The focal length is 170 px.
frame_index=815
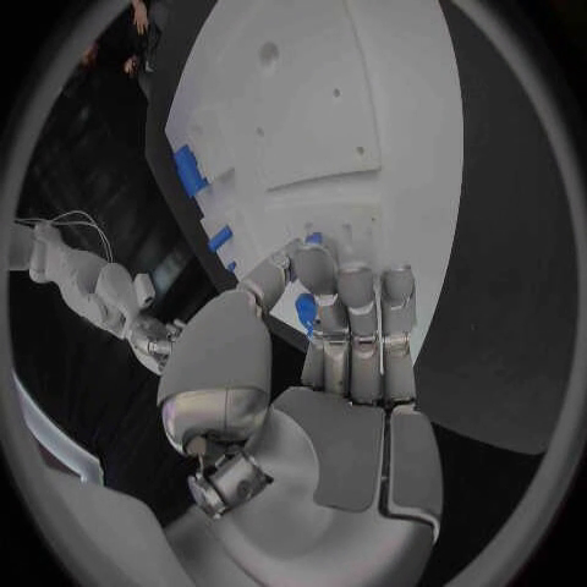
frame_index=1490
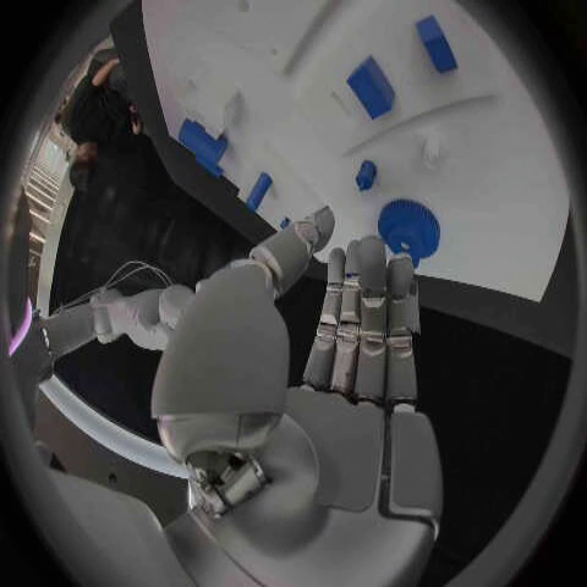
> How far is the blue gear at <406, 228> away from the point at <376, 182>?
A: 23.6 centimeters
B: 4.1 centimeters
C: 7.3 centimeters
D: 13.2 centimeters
B
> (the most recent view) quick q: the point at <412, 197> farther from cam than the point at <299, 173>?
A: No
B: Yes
A
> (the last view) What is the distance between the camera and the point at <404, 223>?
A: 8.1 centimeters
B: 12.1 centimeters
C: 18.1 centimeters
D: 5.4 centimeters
B
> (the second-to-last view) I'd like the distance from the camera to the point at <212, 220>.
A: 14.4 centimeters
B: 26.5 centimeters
B
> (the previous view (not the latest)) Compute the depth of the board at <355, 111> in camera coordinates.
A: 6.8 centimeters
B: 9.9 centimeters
A
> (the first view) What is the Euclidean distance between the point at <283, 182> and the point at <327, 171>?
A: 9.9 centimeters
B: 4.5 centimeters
B
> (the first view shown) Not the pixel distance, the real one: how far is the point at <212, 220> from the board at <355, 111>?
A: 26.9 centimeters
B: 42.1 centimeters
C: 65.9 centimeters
A
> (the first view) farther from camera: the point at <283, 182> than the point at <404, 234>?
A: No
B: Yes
B
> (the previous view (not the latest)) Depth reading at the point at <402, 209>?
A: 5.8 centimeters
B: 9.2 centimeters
B
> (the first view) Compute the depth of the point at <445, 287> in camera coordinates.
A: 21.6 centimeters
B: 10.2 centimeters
B
